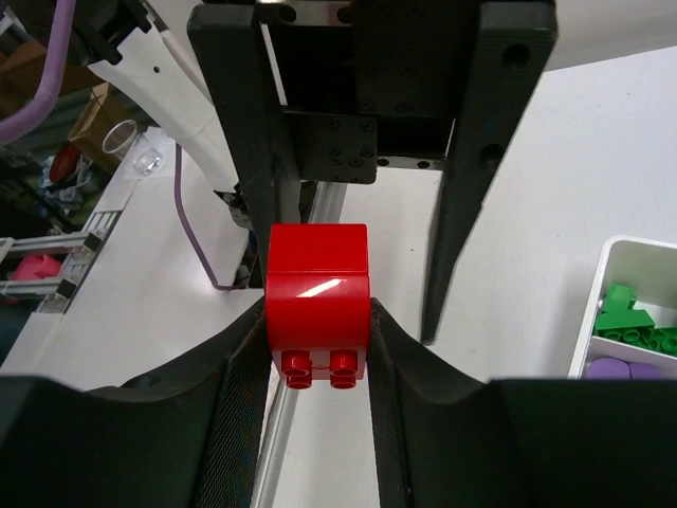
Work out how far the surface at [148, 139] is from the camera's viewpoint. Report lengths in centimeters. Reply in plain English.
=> The surface at [148, 139] sits about 97.9 cm away.
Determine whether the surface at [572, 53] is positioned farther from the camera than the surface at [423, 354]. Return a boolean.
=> true
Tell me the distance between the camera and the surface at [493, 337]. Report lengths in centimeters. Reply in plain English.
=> Approximately 45.4 cm.
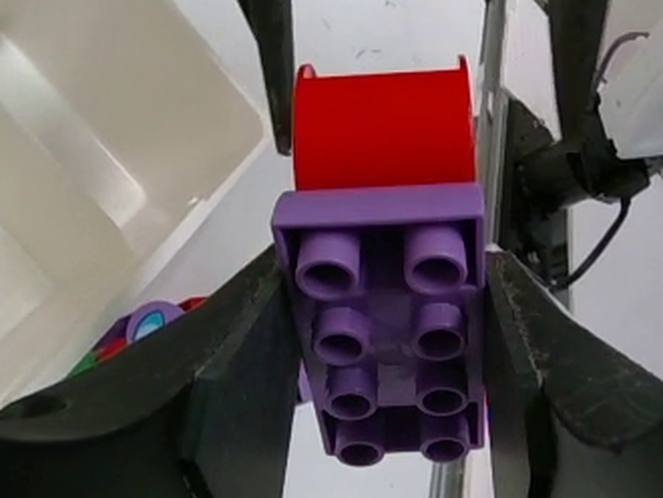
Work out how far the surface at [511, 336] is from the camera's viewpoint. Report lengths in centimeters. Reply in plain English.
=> The surface at [511, 336] sits about 10.0 cm away.
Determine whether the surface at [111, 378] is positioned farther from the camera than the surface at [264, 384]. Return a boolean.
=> false
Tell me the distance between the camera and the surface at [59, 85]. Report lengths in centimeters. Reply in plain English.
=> Approximately 42.6 cm.
